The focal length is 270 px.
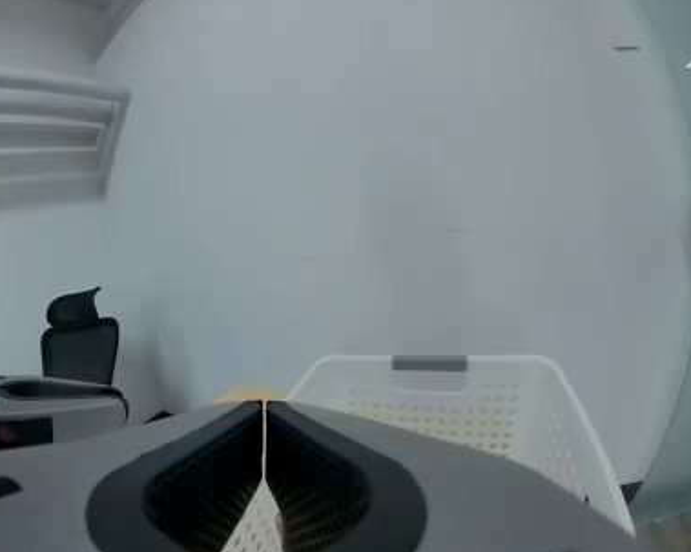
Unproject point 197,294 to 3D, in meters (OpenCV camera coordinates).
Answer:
(-0.634, 0.086, 1.080)

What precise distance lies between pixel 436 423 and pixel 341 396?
0.117 m

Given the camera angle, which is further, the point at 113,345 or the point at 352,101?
the point at 113,345

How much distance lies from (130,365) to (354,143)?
1.819 m

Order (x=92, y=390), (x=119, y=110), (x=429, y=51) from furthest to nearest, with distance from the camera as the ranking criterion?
(x=119, y=110) → (x=429, y=51) → (x=92, y=390)

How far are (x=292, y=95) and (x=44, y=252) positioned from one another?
4.883ft

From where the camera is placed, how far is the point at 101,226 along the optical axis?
1.207m

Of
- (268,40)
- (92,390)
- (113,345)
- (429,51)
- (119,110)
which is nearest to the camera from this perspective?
(92,390)

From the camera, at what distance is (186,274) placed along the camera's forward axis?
3.530 ft

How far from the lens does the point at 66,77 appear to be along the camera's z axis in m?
0.608

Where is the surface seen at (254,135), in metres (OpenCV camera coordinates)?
(-0.287, -0.474, 0.821)

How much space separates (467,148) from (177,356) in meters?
1.524

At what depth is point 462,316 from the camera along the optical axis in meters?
0.771

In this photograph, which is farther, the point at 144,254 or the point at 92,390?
the point at 144,254

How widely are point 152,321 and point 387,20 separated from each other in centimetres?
167.6

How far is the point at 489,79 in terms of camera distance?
599mm

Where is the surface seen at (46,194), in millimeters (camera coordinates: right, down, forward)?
(-1565, -443, 887)

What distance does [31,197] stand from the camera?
32.03 inches

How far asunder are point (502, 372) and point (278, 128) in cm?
84.8

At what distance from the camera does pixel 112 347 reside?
82.3 cm

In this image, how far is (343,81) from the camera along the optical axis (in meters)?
0.699

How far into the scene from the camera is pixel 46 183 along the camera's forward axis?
0.881 m

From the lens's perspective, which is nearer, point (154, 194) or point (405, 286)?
point (405, 286)
